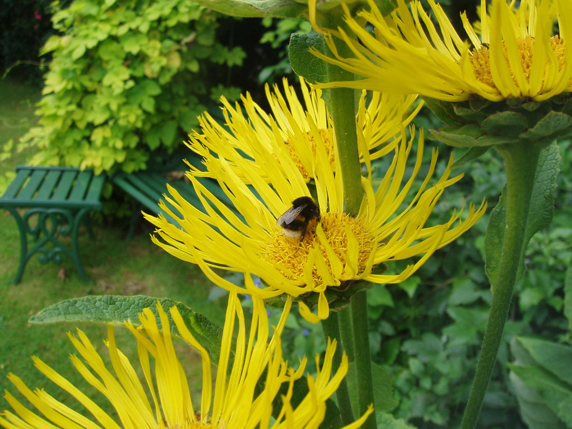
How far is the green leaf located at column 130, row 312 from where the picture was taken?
26.0 cm.
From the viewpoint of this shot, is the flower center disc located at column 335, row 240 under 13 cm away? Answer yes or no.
No.
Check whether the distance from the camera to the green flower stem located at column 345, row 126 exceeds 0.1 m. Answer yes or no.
Yes.
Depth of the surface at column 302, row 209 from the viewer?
28.3 cm.
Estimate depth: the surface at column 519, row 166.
25.6 cm.
